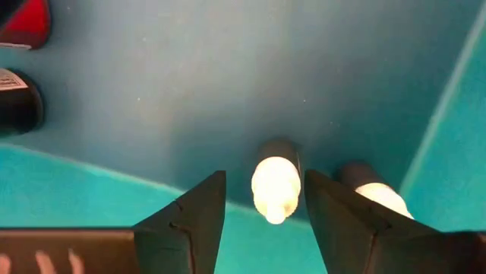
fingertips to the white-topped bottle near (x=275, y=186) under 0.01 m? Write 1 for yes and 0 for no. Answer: 0
